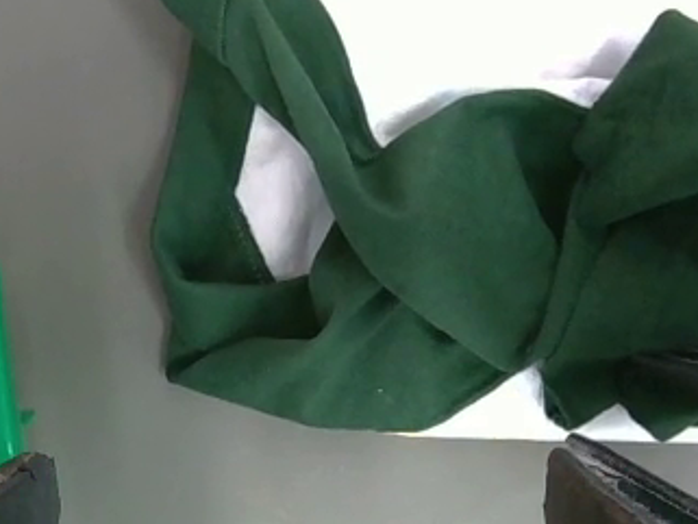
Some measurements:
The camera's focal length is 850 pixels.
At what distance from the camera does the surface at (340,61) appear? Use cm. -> 25.4
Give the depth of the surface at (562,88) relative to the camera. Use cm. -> 26.7
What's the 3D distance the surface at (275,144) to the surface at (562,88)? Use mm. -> 90
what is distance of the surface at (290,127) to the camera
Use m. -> 0.251
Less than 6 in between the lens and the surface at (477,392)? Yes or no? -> No.
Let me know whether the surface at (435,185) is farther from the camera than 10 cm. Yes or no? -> Yes.
